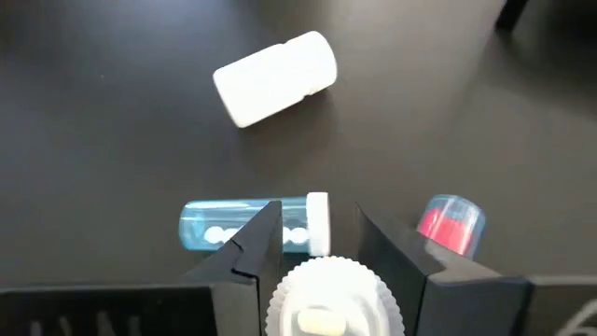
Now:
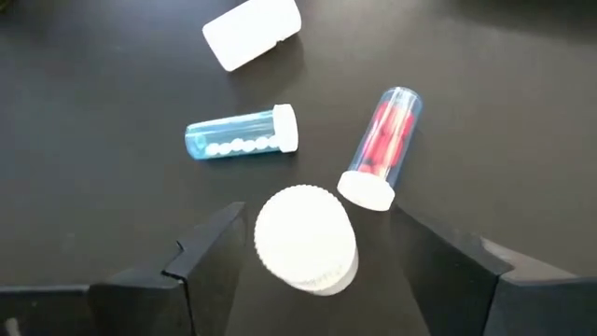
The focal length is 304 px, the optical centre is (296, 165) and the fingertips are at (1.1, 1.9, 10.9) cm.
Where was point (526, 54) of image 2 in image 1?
out of view
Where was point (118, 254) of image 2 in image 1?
out of view
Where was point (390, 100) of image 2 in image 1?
[443, 210]
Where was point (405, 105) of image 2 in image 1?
[463, 220]
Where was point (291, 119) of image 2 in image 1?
[323, 210]
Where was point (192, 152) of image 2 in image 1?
[185, 239]
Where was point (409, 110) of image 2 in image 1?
[469, 226]
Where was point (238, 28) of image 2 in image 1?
[259, 79]
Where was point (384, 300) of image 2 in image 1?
out of view
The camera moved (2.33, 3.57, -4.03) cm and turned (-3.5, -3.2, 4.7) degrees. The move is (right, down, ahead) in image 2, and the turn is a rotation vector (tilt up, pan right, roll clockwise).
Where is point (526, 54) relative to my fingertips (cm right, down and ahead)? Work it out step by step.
Same point in image 1: out of view, so can't triangulate
Estimated depth ≈ 17.7 cm
Right of the camera ≈ 13.6 cm
Down from the camera ≈ -6.5 cm
From the fingertips = (right, down, depth) − fingertips = (13.6, -6.5, 17.7) − (1.1, 1.9, 10.9) = (12.5, -8.4, 6.8) cm
If I closed now, would that point be between the fingertips? no
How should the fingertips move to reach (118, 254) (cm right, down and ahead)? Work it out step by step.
Same point in image 1: out of view, so can't triangulate
Estimated depth ≈ 17.9 cm
Right of the camera ≈ -10.7 cm
Down from the camera ≈ 5.3 cm
From the fingertips = (right, down, depth) − fingertips = (-10.7, 5.3, 17.9) − (1.1, 1.9, 10.9) = (-11.8, 3.4, 7.0) cm
If I closed now, would that point be between the fingertips? no
